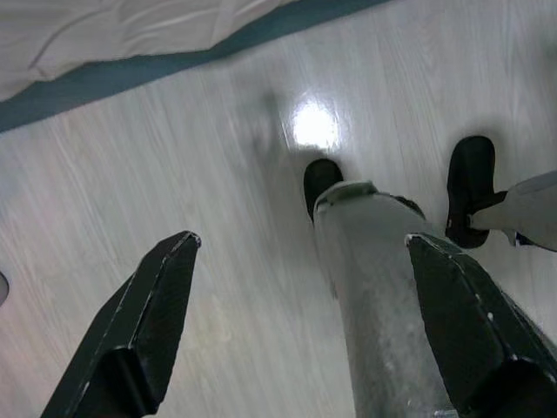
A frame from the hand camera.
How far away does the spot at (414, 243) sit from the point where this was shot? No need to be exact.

4 inches

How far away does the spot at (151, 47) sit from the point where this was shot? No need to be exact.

16 inches

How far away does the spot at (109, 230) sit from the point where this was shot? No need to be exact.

26 inches

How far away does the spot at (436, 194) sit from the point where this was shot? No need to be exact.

24 inches

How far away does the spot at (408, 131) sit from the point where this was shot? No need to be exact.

24 inches

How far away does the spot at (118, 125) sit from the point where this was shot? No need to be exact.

24 inches

